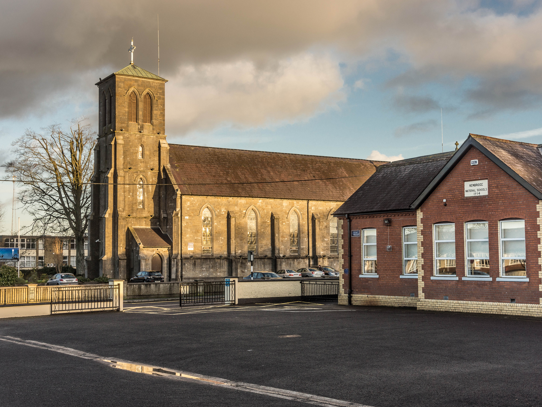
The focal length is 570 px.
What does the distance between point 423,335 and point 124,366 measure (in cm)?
770

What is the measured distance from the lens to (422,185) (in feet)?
82.0

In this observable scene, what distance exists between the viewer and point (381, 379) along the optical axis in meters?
9.70

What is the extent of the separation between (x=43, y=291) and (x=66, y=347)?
11.2 meters

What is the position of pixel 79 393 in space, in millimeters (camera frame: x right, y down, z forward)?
(-3014, 2984, 9001)

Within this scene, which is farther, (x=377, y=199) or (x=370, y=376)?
(x=377, y=199)

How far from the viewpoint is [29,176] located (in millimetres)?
50852

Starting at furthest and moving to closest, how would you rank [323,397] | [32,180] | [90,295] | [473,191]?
1. [32,180]
2. [90,295]
3. [473,191]
4. [323,397]

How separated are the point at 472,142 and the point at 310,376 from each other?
542 inches

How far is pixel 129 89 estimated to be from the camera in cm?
5427

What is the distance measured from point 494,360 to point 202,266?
137 ft

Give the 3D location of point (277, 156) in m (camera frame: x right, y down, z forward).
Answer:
(0.77, -5.14, 62.40)

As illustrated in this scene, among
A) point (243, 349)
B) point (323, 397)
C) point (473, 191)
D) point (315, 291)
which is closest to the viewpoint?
point (323, 397)

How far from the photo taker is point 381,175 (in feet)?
92.6

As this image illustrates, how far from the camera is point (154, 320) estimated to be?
2050 centimetres

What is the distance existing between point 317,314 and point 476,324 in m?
6.27

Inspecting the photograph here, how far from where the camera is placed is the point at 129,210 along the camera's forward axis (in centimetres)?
5239

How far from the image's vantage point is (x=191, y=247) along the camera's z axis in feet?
168

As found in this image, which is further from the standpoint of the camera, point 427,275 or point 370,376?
point 427,275

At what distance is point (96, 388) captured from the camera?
9.37 m

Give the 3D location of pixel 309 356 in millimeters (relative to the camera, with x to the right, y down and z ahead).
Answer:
(817, 3262, 12187)

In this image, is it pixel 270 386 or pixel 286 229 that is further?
pixel 286 229

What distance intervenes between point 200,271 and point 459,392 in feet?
143
